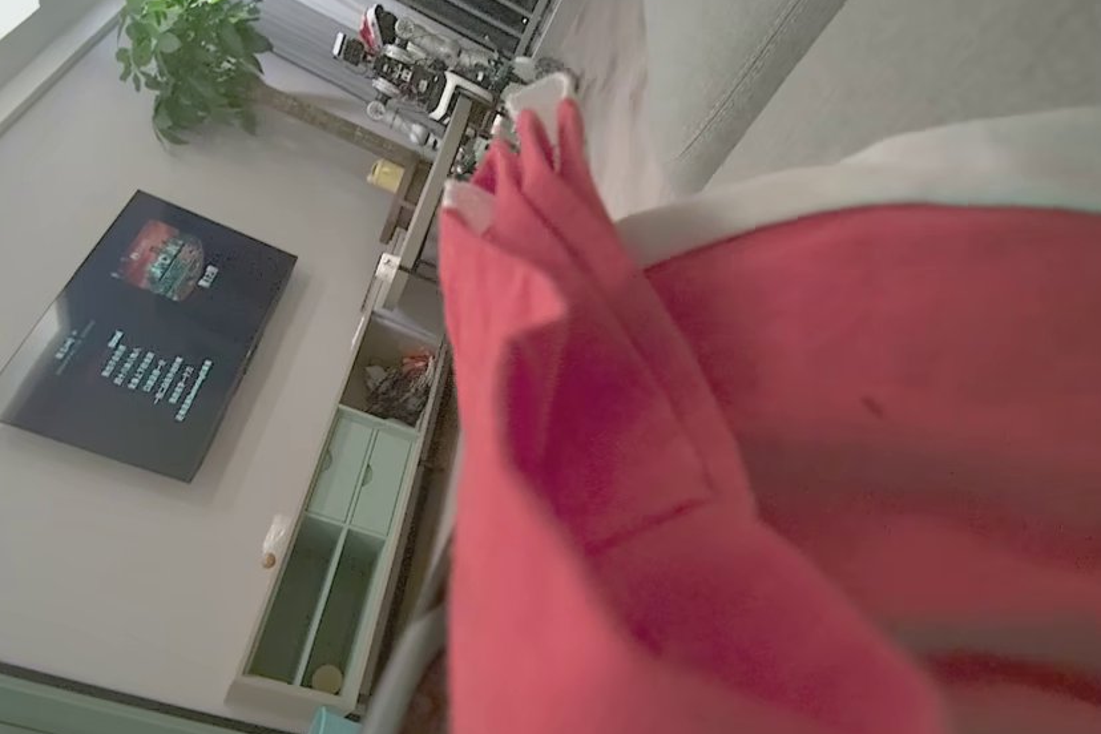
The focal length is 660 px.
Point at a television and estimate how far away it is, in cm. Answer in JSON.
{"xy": [124, 372], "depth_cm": 250.2}
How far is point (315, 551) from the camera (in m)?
2.238
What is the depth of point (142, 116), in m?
3.137
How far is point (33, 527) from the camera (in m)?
2.202
